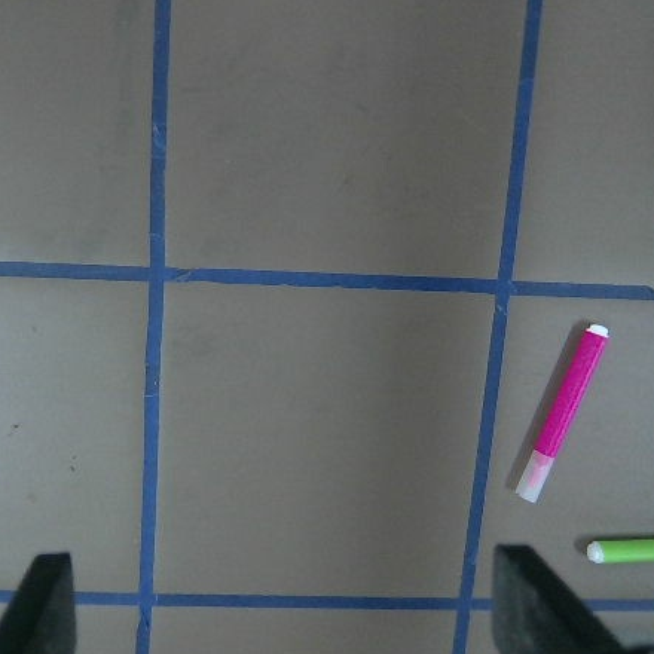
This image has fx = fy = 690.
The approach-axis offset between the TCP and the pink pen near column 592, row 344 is 267 millimeters.
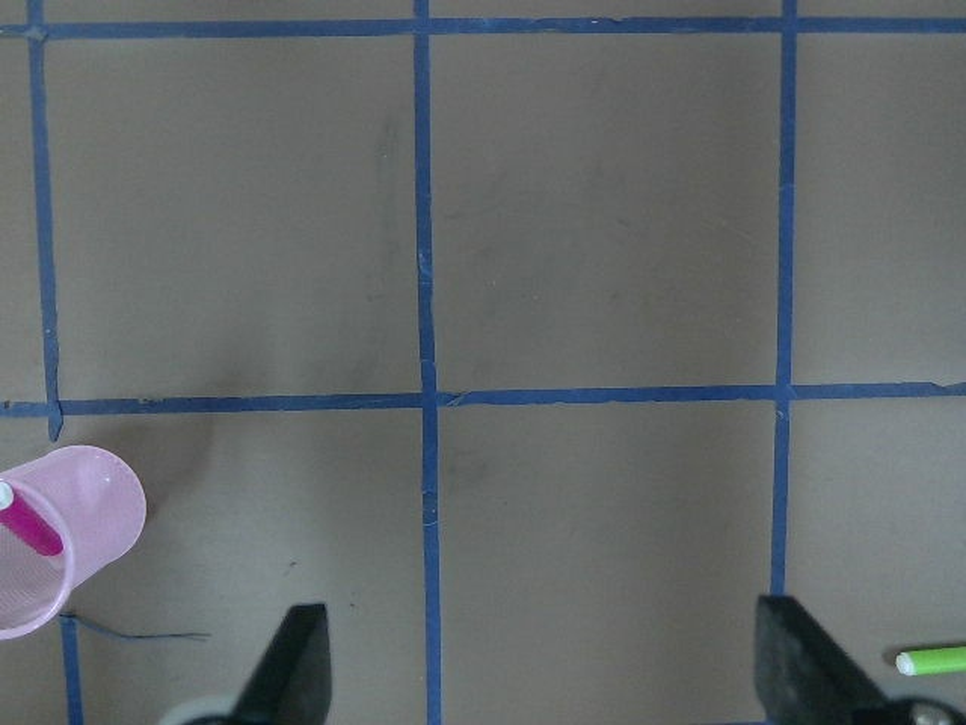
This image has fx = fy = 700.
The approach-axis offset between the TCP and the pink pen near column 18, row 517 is 210 millimeters.
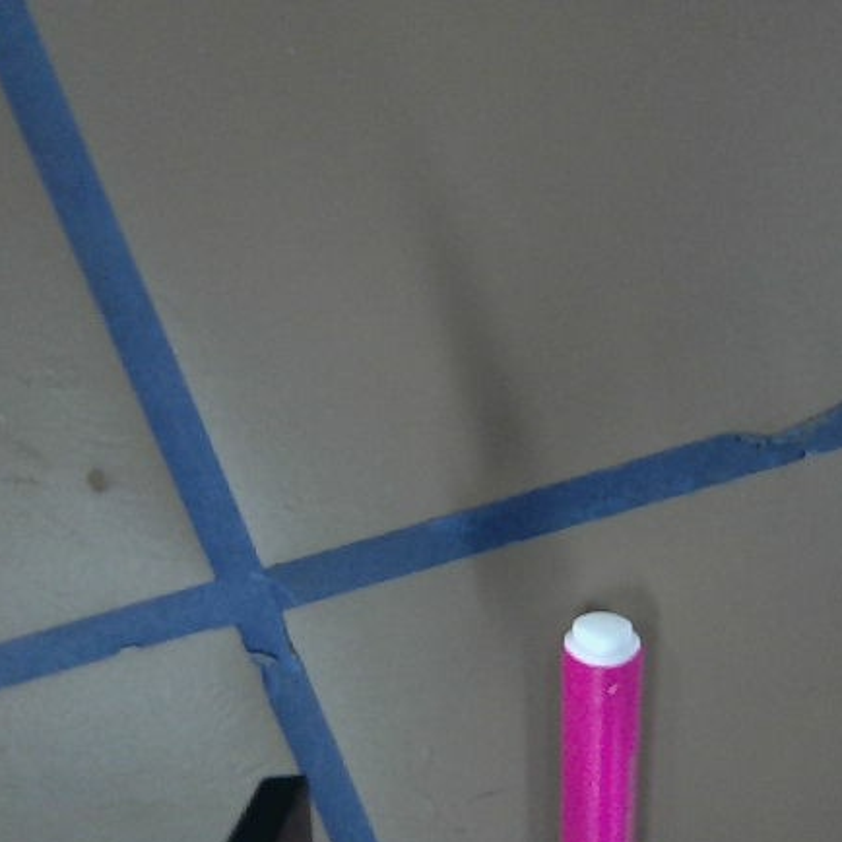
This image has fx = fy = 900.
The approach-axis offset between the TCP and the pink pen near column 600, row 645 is 20 millimeters.
